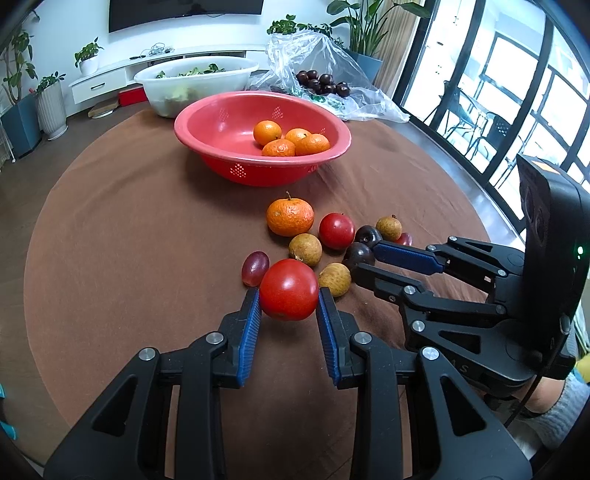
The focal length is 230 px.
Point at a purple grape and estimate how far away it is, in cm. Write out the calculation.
Location: (254, 267)
Edges: (245, 286), (263, 252)
Size in the image = sqrt((263 - 245)^2 + (286 - 252)^2) = 38 px
Real size ≈ 2.8 cm
Distance = focal length * real size / size in the image = 230 * 2.8 / 38 = 16.9 cm
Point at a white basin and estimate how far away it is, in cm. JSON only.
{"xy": [195, 79], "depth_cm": 24.5}
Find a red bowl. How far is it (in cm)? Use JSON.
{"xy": [221, 122], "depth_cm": 27.2}
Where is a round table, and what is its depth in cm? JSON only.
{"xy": [110, 258], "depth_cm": 15.6}
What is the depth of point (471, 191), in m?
1.476
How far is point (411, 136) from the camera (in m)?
1.834
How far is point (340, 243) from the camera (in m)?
0.189
